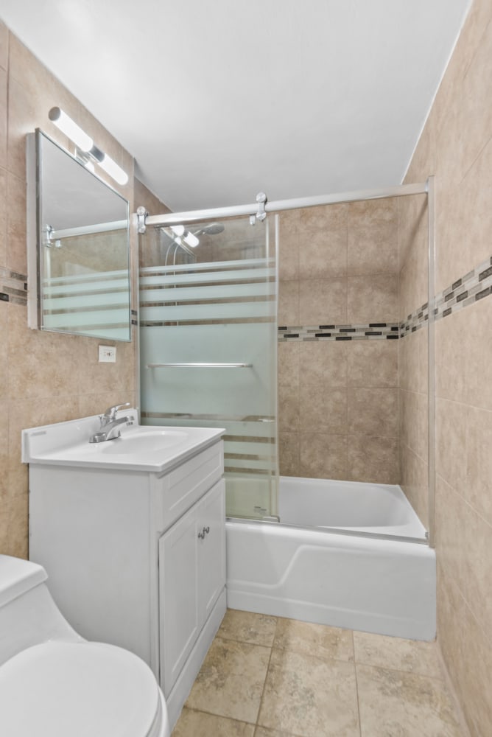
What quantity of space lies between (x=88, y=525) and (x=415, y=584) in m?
1.37

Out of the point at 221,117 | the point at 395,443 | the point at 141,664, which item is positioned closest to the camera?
the point at 141,664

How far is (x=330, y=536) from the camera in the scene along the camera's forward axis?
1.70m

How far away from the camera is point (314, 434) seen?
268 cm

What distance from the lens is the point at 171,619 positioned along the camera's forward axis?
1208 millimetres

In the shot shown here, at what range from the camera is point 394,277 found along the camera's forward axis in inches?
99.9

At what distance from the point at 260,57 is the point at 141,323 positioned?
1.31m

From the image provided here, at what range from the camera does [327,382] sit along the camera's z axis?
2.66 meters

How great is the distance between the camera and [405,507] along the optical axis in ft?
7.06

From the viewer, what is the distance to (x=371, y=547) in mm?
1640

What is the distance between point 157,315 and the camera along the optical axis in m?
2.01

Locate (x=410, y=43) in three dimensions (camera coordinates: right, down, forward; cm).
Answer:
(61, -120, 135)

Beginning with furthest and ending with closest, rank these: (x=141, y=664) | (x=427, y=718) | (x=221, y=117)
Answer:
1. (x=221, y=117)
2. (x=427, y=718)
3. (x=141, y=664)

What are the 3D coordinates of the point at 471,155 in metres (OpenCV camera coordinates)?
(0.73, -0.70, 1.20)

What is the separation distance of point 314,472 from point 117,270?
189 centimetres

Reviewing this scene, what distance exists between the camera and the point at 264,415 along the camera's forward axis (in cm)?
188

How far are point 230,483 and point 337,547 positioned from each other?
1.94 feet

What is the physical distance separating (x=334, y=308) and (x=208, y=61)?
5.37 ft

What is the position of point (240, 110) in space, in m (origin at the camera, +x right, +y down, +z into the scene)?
(-0.03, -1.19, 1.68)

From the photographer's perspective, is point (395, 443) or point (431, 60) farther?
point (395, 443)

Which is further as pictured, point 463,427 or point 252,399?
point 252,399

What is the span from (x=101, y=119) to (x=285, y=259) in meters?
1.44

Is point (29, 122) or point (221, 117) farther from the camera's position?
point (221, 117)
